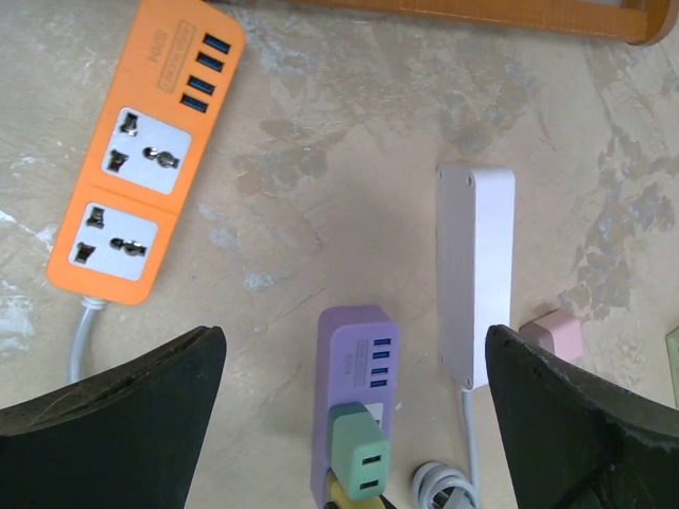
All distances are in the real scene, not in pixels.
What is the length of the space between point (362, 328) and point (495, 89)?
192mm

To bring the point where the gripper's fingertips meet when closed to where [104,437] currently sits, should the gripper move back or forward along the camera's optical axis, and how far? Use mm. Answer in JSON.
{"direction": "back", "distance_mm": 62}

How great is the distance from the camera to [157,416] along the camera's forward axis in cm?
10.6

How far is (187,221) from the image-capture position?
278 millimetres

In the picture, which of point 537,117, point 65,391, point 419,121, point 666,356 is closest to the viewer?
point 65,391

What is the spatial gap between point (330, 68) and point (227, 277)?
0.472ft

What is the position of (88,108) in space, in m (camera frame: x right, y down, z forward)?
(-0.130, -0.076, 0.249)

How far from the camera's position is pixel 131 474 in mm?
95

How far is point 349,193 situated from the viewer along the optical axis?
0.996ft

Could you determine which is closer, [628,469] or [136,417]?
[628,469]

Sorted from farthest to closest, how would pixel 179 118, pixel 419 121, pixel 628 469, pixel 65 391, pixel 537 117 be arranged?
1. pixel 537 117
2. pixel 419 121
3. pixel 179 118
4. pixel 65 391
5. pixel 628 469

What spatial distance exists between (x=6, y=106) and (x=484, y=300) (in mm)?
288

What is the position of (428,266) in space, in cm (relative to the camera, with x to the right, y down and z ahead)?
(6.6, 0.9, 33.6)

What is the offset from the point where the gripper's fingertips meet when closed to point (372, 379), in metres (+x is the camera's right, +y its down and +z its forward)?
(0.019, 0.059, 0.162)

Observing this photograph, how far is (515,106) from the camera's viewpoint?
0.323 m

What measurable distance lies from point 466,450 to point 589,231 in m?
0.221

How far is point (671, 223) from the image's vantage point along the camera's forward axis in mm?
405

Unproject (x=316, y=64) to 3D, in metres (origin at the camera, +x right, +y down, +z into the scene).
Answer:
(-0.013, -0.114, 0.277)

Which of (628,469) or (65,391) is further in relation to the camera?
(65,391)

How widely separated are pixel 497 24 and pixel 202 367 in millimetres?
293

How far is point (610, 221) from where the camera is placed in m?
0.380

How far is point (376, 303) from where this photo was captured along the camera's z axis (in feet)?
1.088

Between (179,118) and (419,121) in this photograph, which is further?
(419,121)

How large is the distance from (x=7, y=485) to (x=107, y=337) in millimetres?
237

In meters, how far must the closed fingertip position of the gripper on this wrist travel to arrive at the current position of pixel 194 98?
0.156

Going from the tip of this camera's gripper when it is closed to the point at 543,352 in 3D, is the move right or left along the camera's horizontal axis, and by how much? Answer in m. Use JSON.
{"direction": "right", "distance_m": 0.047}

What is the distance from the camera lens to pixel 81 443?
0.262 feet
